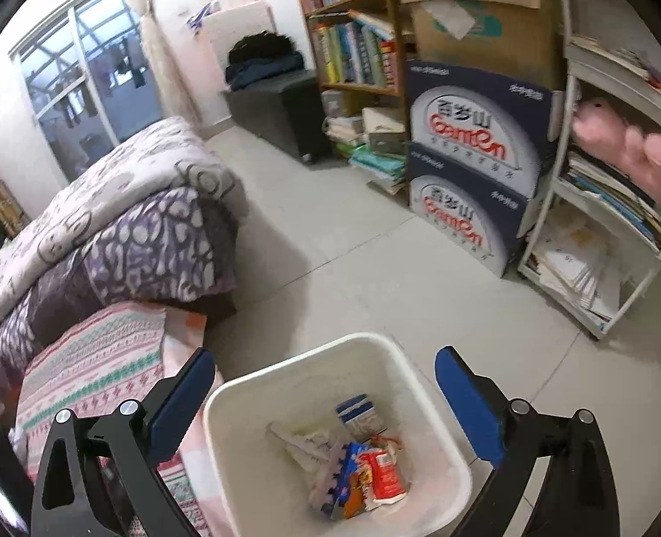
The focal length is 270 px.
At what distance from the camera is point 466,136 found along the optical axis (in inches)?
19.47

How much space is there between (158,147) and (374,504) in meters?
1.018

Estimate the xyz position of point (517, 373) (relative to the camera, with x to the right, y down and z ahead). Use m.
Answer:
(0.393, 0.217, 0.439)

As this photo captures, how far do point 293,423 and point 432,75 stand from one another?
0.737 meters

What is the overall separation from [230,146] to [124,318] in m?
1.629

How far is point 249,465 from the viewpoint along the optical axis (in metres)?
0.256

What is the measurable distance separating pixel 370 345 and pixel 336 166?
38.84 inches

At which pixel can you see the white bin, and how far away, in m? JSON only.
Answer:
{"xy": [300, 376], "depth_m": 0.291}

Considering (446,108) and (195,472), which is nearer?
(195,472)

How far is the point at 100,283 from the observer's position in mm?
394

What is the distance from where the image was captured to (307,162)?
3.894 feet

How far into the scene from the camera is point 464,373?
85mm

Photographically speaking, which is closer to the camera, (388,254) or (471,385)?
(471,385)

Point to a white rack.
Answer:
(600, 234)

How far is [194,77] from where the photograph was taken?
5.322ft

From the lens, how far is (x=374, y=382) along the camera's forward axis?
1.086 feet

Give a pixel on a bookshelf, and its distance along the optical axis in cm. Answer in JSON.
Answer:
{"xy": [358, 54], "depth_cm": 68.5}

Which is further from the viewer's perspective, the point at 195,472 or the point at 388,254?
the point at 388,254

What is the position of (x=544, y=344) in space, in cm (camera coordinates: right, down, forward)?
(48.8, 16.9, 45.8)

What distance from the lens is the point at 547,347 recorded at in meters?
0.450

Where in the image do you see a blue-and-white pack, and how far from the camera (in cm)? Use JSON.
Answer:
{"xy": [360, 413], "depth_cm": 38.6}
